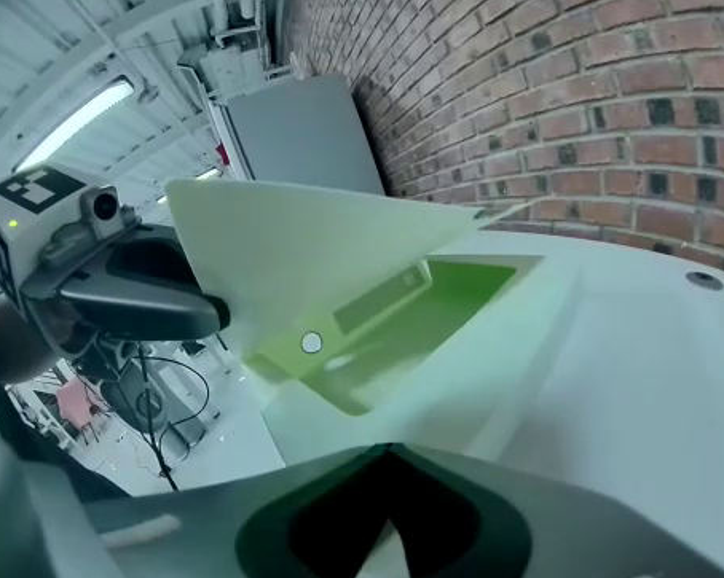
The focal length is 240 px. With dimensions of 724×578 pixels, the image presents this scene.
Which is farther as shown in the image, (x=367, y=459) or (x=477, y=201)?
(x=477, y=201)

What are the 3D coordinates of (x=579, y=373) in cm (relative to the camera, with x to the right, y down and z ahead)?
(17.9, 6.4, 14.5)

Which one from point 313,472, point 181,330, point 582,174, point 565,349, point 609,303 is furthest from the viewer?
point 582,174

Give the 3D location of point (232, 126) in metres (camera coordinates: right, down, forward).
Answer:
(-0.496, -0.628, 0.804)

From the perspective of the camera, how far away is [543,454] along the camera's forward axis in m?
0.11

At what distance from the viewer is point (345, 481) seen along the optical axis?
0.218 feet

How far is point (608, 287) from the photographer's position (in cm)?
22.0

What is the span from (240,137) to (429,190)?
73.8cm

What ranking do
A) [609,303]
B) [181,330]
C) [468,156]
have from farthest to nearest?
[468,156] → [609,303] → [181,330]

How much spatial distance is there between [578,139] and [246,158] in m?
1.00

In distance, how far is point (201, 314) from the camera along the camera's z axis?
11.3 cm

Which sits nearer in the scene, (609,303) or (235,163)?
(609,303)

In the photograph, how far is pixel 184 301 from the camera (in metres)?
0.11

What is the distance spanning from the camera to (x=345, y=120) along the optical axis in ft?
3.06

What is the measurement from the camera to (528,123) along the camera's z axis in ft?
1.31

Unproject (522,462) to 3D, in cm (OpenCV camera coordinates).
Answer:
(10.1, 10.8, 10.8)

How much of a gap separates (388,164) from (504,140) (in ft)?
2.08

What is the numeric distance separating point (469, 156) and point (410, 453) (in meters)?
0.74

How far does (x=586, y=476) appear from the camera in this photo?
3.12 inches

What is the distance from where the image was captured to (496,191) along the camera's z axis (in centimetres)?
57.0

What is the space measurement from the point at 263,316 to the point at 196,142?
4303mm

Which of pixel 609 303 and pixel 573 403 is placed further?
pixel 609 303
